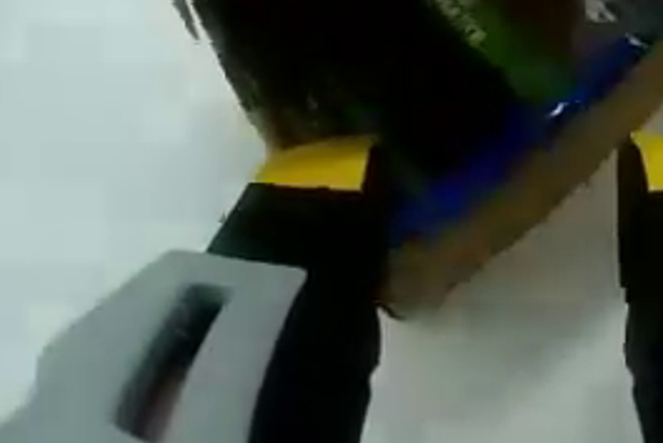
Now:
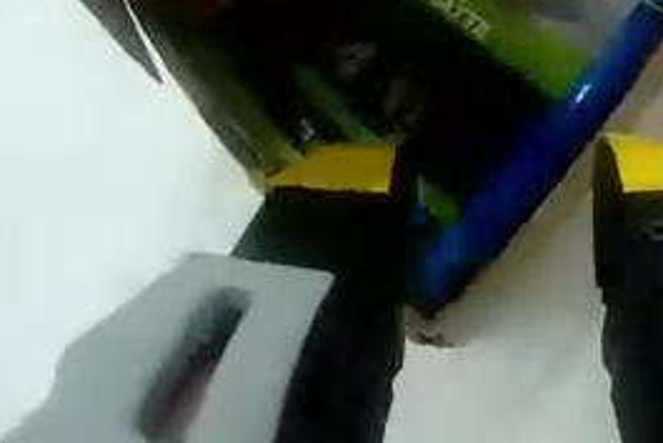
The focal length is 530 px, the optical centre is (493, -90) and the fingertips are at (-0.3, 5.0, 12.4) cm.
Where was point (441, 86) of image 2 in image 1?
[436, 80]
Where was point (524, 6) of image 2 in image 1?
[525, 26]
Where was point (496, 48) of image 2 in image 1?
[488, 54]
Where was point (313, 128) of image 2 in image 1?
[318, 104]
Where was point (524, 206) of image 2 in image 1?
[486, 192]
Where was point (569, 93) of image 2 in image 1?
[548, 102]
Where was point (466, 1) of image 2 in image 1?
[468, 9]
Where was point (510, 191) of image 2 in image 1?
[480, 171]
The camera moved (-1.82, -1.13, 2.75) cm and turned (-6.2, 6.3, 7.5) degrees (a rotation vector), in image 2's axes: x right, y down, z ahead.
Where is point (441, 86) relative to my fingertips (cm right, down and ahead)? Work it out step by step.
Match in image 1: (436, 80)
Lens distortion: small
Corrected for the turn = (436, 80) rotated by (6.2, -6.3, -7.5) degrees = (398, 30)
Shift in y = 30 - 86 = -56 px
Pixels from centre = 30 - (-90) = 120 px
Depth = (focal length · move down - pixels from centre · move ahead) / shift = (530 · (-1.13) - 120 · 2.75) / (-56) = (-598.9 - 330) / (-56) = -928.9 / (-56) = 16.6 cm
Right of the camera ≈ -1.7 cm
Down from the camera ≈ 5.7 cm
From the fingertips = (right, down, depth) - fingertips = (-1.7, 5.7, 16.6) - (-0.3, 5.0, 12.4) = (-1.4, 0.7, 4.2) cm
If I closed now, would that point be between the fingertips? no
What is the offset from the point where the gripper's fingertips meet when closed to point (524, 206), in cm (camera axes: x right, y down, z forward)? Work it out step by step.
Match in image 1: (486, 192)
Lens distortion: large, but it mostly cancels out here
Corrected for the turn = (486, 192) rotated by (6.2, -6.3, -7.5) degrees = (461, 125)
Shift in y = 125 - 206 = -81 px
Pixels from centre = 125 - (-90) = 215 px
Depth = (focal length · move down - pixels from centre · move ahead) / shift = (530 · (-1.13) - 215 · 2.75) / (-81) = (-598.9 - 591.25) / (-81) = -1190.15 / (-81) = 14.7 cm
Right of the camera ≈ 0.9 cm
Down from the camera ≈ 9.2 cm
From the fingertips = (right, down, depth) - fingertips = (0.9, 9.2, 14.7) - (-0.3, 5.0, 12.4) = (1.2, 4.2, 2.3) cm
If I closed now, would that point be between the fingertips? no
